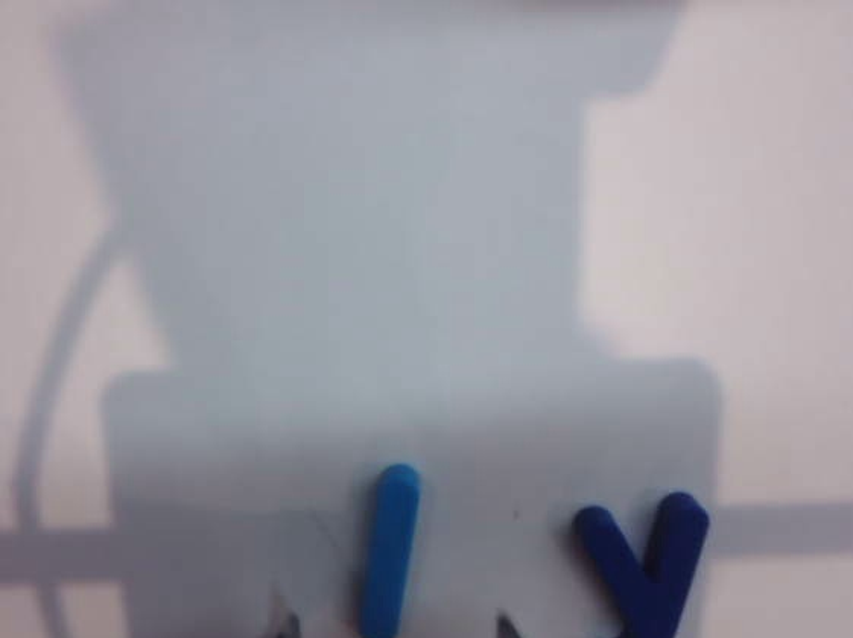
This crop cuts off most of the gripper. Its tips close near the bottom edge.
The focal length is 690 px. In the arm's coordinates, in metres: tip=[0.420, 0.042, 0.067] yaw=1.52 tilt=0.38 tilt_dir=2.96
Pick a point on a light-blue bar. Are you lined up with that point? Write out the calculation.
Light-blue bar: pixel (386, 555)
Going straight down, the gripper lands at: (402, 548)
Offset right in the picture ≈ -0.002 m
Offset up in the picture ≈ -0.001 m
Picture right, in the arm's axes = (cos(yaw), sin(yaw)) = (cos(1.52), sin(1.52)) = (0.051, 0.999)
Picture up, in the arm's axes = (-sin(yaw), cos(yaw)) = (-0.999, 0.051)
Move = offset right × picture right + offset up × picture up = -0.002 × (0.051, 0.999) + (-0.001) × (-0.999, 0.051) = (0.001, -0.002) m
Goal = tip + move = (0.420, 0.042) + (0.001, -0.002) = (0.421, 0.040) m
Distance to move = √(0.001² + (-0.002)²) = 0.002 m
Lined up (within 0.02 m)? 0.002 < 0.02, so yes
